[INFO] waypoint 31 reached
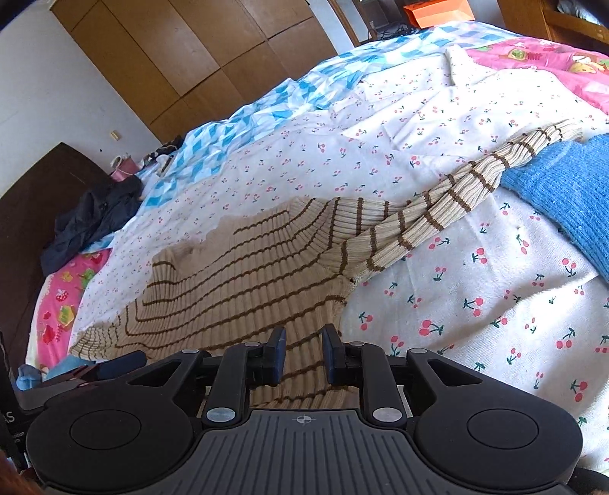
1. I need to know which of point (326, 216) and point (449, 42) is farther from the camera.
point (449, 42)
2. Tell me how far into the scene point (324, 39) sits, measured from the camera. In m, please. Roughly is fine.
1.71
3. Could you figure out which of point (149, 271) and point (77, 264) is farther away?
point (77, 264)
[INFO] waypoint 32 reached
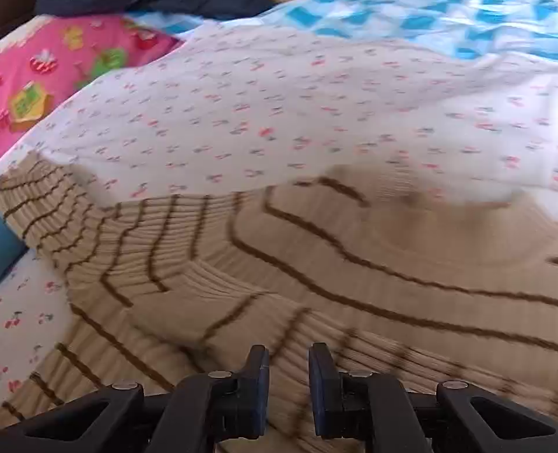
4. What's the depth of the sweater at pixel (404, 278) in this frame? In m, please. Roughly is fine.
0.24
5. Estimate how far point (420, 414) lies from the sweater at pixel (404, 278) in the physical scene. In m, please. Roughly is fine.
0.16
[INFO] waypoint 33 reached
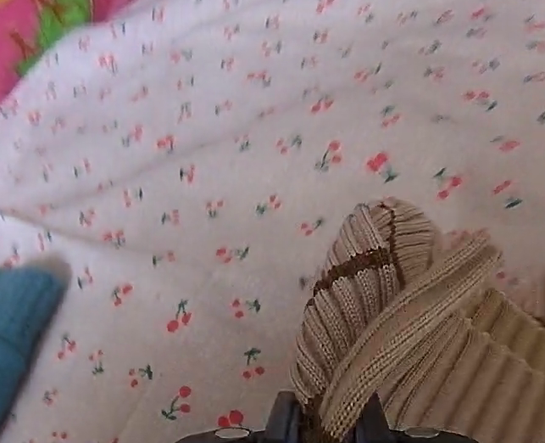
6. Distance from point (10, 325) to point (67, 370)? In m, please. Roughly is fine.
0.04
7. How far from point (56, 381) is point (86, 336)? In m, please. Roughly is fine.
0.03
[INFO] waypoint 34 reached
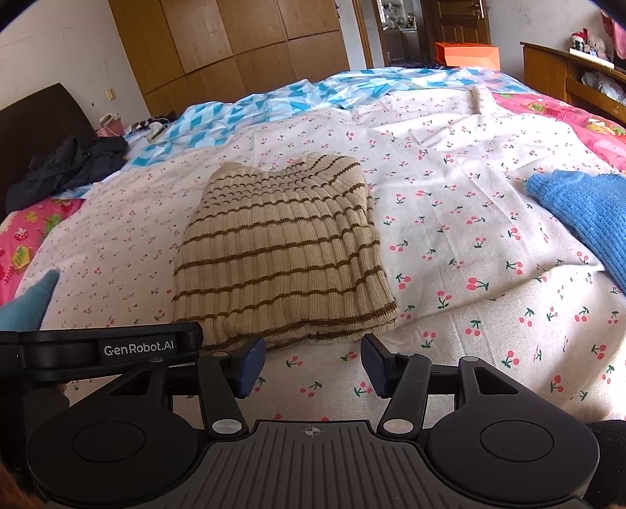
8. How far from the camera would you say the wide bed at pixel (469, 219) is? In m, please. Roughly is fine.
0.25
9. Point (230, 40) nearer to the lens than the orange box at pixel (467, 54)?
No.
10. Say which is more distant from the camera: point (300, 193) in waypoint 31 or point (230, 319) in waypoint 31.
point (300, 193) in waypoint 31
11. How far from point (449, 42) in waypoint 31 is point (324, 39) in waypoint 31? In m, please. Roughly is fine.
1.63
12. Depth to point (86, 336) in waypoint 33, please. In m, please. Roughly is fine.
0.33
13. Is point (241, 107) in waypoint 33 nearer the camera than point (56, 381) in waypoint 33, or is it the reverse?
point (56, 381) in waypoint 33
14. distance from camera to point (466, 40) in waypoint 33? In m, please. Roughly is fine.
0.37
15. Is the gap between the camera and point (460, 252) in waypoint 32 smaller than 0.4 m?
Yes.
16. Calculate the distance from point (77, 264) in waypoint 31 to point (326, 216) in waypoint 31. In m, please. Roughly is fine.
0.88
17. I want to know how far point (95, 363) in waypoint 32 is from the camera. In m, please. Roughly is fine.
0.23
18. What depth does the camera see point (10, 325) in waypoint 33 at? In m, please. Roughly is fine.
0.33
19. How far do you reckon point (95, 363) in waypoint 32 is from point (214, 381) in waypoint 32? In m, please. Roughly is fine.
0.17
